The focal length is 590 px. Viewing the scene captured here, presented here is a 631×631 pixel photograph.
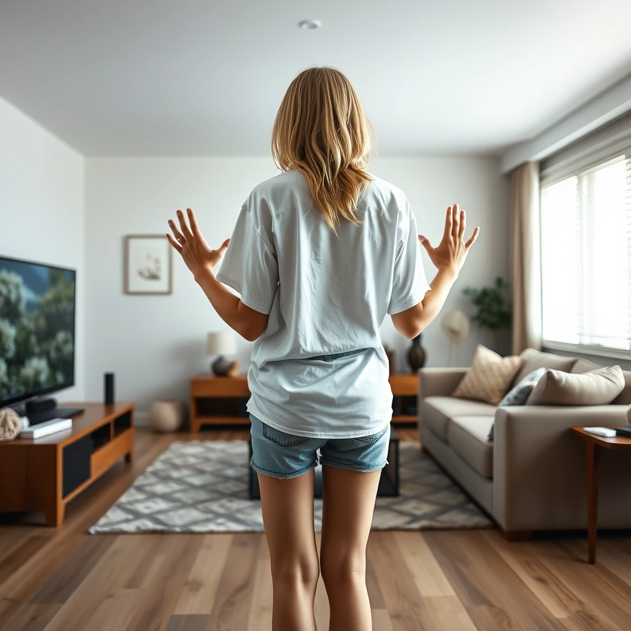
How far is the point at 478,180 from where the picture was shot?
5988 mm

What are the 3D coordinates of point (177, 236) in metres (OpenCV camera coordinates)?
(-0.29, -0.17, 1.25)

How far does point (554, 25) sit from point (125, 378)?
4719 mm

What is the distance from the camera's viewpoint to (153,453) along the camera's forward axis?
15.2 ft

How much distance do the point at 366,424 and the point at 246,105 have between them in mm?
3714

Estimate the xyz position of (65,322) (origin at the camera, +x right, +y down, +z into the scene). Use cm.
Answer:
(-184, 5, 437)

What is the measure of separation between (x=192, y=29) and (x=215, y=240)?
9.68ft

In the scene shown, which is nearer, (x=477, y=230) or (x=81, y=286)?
(x=477, y=230)

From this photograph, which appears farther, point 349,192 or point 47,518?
point 47,518

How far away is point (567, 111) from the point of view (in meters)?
4.40

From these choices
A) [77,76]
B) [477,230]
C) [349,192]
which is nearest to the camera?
[349,192]

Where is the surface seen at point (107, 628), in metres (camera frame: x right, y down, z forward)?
(-0.69, 1.04, 1.99)

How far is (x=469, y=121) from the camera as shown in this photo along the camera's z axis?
4711 millimetres

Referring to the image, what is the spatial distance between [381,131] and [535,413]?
3.09 metres

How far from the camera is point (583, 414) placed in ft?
9.00

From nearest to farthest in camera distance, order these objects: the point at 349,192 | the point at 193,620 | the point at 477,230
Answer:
the point at 349,192 < the point at 477,230 < the point at 193,620

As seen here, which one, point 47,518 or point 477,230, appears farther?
point 47,518

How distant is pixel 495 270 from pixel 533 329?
0.94m

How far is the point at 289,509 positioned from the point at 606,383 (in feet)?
7.47

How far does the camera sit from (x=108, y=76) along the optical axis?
147 inches

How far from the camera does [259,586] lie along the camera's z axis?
2.31 m

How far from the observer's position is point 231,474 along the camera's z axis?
3.92 m

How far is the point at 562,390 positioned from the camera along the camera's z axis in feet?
9.18
